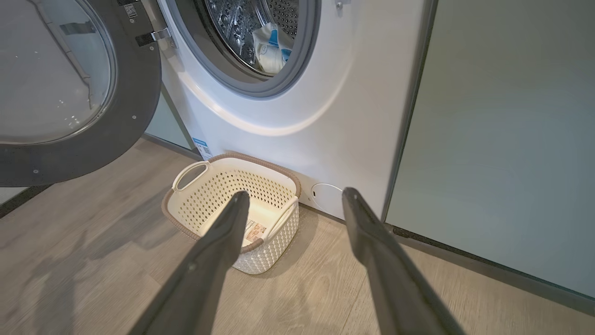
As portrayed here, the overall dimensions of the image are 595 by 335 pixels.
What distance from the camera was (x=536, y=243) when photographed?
320mm

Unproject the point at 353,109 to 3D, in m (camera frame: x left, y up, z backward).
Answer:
(-0.087, 0.087, -0.340)

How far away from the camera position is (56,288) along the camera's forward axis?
1.783ft

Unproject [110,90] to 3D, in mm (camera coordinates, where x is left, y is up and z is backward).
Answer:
(363, 152, -430)

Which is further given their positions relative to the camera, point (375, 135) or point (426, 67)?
point (375, 135)

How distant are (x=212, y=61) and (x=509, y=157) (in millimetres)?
523

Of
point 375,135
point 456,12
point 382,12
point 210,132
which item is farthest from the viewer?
point 210,132

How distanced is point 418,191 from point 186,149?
0.821 m

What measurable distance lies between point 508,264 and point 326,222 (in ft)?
1.173

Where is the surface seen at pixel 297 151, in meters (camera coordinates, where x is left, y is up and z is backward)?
(-0.002, 0.032, -0.473)

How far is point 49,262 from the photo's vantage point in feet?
1.999

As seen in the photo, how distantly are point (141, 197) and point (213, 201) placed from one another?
1.048ft

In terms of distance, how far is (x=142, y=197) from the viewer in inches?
29.96

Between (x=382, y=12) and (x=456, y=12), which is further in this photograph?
(x=382, y=12)

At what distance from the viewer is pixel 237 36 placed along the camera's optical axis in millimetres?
506

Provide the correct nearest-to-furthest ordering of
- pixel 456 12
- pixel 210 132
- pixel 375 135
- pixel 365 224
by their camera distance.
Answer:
1. pixel 365 224
2. pixel 456 12
3. pixel 375 135
4. pixel 210 132

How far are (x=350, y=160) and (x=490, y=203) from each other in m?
0.215

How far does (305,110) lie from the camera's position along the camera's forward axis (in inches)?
16.06

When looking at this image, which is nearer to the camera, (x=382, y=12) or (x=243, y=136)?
(x=382, y=12)

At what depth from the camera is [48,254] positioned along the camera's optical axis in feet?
2.064

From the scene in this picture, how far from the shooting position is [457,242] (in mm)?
403

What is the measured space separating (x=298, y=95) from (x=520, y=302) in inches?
22.43

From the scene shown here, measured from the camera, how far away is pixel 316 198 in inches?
21.60
